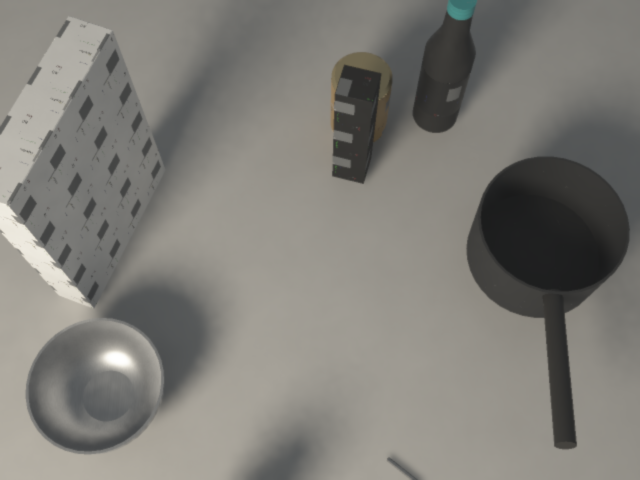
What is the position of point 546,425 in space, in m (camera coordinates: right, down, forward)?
(0.257, 0.210, 0.917)

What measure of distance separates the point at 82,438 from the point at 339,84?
1.572ft

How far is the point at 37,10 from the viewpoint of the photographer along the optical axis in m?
1.142

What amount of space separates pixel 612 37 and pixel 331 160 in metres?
0.437

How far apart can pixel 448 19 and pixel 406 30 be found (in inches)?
9.87

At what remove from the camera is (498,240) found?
3.283 ft

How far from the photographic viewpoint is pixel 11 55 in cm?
111.2

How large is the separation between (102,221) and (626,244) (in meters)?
0.586

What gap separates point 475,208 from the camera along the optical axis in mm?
1022

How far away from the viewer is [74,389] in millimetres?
926

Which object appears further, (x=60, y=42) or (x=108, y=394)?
(x=108, y=394)

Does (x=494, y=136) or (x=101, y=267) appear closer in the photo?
(x=101, y=267)

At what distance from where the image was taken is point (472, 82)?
1095 mm

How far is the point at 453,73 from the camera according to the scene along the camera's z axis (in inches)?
36.98

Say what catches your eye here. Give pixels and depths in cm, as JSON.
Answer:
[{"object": "bowl", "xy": [95, 386], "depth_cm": 93.0}, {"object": "bottle", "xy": [445, 69], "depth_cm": 93.5}]

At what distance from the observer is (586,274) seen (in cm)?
98.3

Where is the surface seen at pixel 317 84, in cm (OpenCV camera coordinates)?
(-0.3, -21.0, 109.4)

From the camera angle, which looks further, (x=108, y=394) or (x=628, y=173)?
(x=628, y=173)
